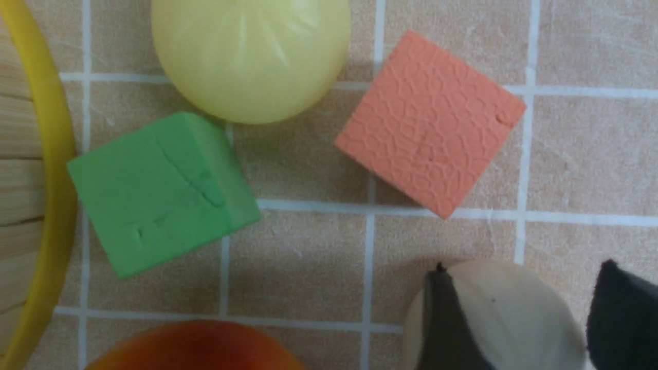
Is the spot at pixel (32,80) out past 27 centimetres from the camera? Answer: No
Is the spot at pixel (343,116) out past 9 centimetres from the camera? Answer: Yes
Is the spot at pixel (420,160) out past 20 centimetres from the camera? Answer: No
